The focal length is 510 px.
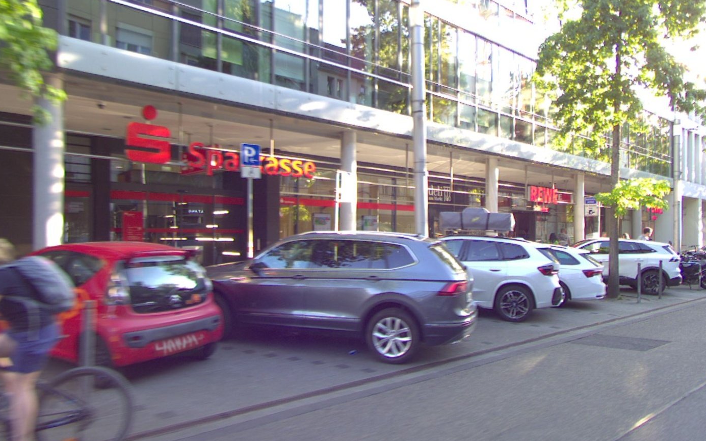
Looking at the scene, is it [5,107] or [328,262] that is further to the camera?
[5,107]

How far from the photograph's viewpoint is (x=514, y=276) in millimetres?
9911

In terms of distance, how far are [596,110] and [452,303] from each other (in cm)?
1031

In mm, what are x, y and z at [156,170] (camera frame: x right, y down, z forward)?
(-5577, -1370, 14334)

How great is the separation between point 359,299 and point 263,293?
1.41m

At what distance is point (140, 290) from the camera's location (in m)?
5.45

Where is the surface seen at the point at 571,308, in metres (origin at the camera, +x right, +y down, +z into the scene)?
(4.90, 1.90, 11.38)

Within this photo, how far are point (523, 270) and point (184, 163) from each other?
6947 mm

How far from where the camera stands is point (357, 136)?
13739mm

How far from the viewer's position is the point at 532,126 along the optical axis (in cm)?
1795

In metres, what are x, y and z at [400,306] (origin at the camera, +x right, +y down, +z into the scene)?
(0.62, 1.09, 6.67)

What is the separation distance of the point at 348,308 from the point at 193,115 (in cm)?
630

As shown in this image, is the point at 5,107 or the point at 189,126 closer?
the point at 5,107

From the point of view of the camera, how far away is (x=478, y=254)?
10.2 metres

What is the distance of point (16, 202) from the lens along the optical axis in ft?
34.6

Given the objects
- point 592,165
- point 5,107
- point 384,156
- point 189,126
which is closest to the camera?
point 5,107

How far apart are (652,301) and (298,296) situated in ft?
33.6

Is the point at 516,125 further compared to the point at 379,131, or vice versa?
the point at 516,125

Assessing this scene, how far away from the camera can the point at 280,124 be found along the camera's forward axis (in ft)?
39.7

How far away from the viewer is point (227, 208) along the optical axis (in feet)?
52.5

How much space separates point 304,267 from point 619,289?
11930 mm

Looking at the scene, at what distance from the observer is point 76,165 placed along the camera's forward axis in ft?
46.1

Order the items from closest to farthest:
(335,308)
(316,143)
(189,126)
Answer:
(335,308) → (189,126) → (316,143)
